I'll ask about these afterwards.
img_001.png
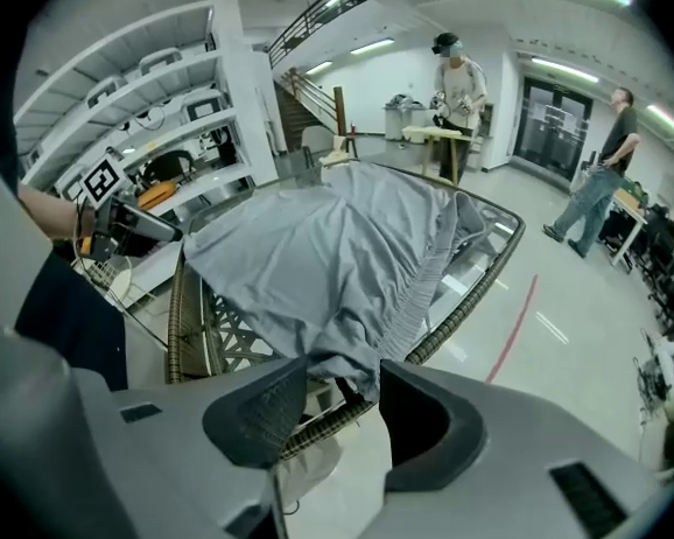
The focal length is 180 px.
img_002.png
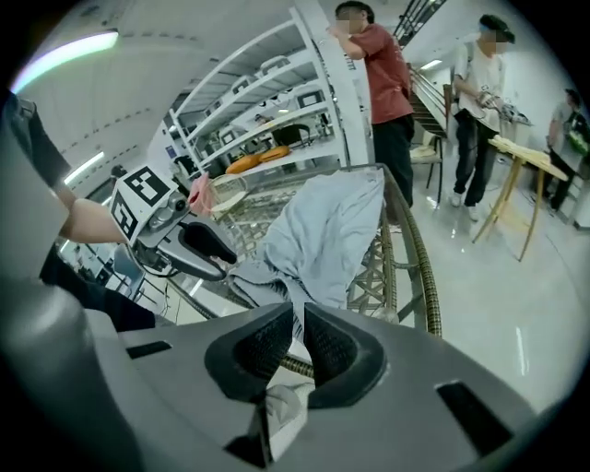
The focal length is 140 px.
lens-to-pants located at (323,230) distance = 0.238 meters
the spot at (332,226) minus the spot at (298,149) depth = -1.381 meters
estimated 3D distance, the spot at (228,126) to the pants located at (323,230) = 2.004 meters
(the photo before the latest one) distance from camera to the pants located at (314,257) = 0.234 meters
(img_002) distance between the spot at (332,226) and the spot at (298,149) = 1.746 meters
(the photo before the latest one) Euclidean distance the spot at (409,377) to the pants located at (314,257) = 0.186 meters
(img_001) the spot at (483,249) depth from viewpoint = 0.214 meters
